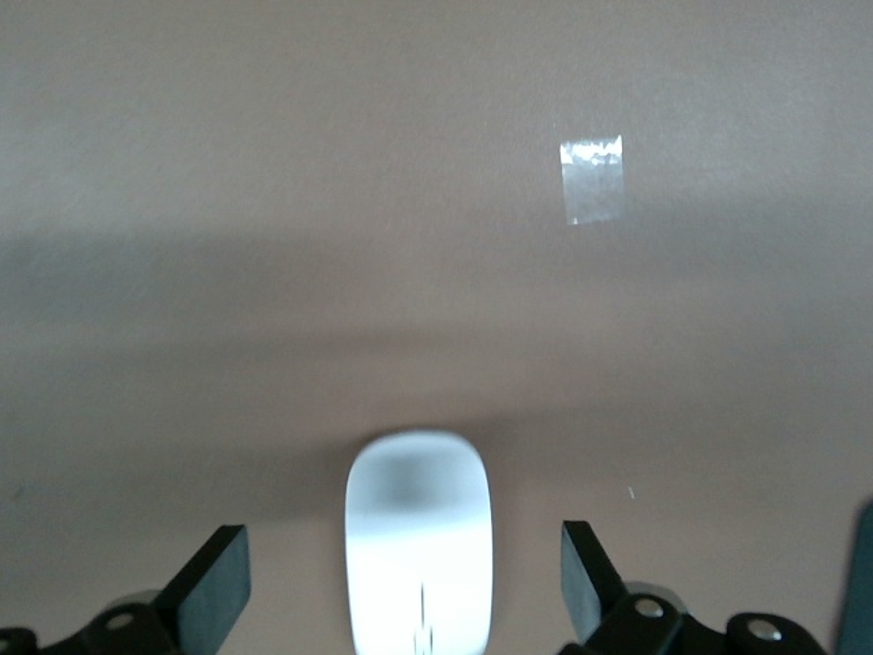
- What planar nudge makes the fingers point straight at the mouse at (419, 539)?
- 0.2 cm right and 2.5 cm down.
